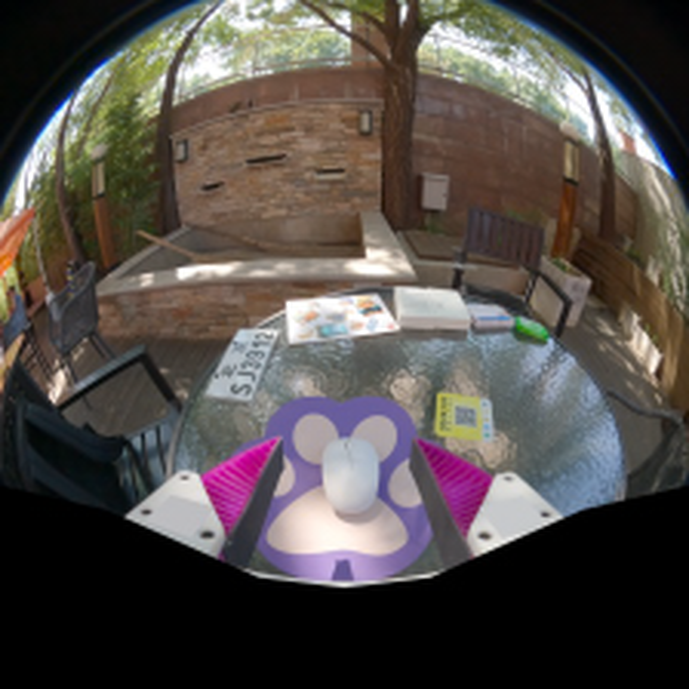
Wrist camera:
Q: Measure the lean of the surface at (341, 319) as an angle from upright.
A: 89°
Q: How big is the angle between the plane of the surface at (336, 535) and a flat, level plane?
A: 1°
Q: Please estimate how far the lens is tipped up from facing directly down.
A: 51°
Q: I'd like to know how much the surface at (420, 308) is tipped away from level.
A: 2°
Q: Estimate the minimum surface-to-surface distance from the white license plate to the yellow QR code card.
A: 0.26 meters
